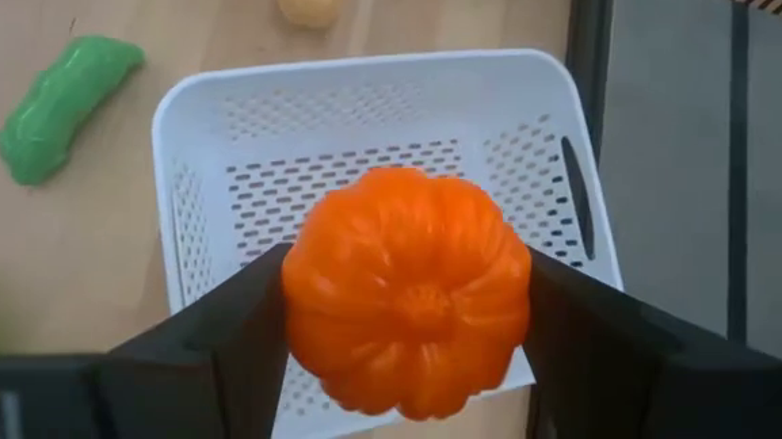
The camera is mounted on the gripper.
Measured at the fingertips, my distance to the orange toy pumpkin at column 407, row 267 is 2.5 centimetres.
